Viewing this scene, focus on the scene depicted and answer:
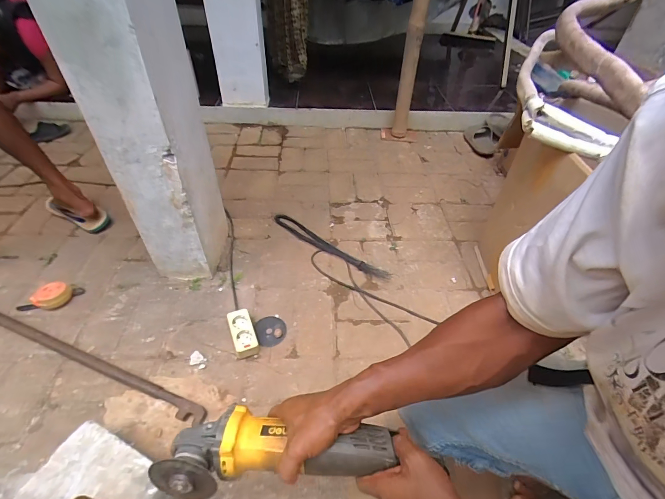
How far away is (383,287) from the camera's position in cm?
101.5

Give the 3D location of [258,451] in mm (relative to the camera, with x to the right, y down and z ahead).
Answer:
(-87, 239, 398)

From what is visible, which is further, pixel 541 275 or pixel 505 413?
pixel 505 413

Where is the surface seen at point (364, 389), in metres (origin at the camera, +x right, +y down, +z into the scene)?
(0.036, 0.159, 0.380)

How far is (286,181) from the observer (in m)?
1.450

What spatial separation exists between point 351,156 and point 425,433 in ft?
4.345

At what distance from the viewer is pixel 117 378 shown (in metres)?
0.778

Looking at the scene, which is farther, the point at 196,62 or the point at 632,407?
the point at 196,62

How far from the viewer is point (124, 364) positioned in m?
0.809

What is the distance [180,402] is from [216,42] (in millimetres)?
1698

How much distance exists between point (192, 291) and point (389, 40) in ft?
7.186

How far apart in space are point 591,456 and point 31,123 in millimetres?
2602

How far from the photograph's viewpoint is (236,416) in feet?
1.385

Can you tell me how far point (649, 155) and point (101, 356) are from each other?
3.379 ft

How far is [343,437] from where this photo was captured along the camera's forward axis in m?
0.399

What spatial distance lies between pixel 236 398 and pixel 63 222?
95.6 cm

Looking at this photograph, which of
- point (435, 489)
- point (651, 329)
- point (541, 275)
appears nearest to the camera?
point (651, 329)

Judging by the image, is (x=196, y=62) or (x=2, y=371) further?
(x=196, y=62)

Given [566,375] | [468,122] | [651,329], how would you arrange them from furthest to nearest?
[468,122] > [566,375] > [651,329]

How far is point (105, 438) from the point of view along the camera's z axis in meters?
0.601

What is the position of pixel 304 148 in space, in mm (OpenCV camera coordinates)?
(-145, -513, 1713)

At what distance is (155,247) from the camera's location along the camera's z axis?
0.918 meters

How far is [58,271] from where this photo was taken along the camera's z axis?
1020mm
